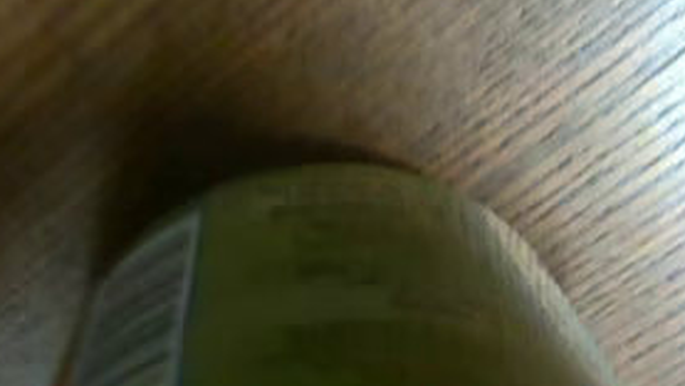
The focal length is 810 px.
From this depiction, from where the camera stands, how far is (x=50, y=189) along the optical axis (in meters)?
0.099

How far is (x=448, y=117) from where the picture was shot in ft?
0.328

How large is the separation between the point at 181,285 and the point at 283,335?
1.7cm

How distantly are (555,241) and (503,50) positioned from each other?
0.093 ft

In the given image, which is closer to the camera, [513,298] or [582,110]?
[513,298]

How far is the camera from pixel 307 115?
98 mm

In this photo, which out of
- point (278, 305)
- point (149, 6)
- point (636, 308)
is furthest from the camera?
point (636, 308)

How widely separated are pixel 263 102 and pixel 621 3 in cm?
4.5

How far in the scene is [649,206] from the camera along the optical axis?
0.355ft

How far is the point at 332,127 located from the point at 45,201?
3.7cm

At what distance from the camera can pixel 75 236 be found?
102 millimetres

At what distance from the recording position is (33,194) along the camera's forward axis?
0.099m

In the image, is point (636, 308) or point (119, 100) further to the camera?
point (636, 308)

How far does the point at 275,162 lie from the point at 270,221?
19 millimetres

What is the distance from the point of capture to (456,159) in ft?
0.337

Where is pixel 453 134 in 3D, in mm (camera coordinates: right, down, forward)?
(14, -7, 101)

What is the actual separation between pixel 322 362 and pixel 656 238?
0.219 ft

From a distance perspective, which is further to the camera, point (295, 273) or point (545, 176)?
point (545, 176)

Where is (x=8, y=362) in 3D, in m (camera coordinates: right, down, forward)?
(-0.046, 0.023, 0.110)

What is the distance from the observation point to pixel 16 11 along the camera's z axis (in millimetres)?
90

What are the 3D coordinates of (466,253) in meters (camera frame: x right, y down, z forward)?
(0.012, 0.006, 0.081)

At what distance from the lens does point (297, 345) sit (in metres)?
0.063

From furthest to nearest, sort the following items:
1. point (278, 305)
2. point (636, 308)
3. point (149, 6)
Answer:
point (636, 308) → point (149, 6) → point (278, 305)
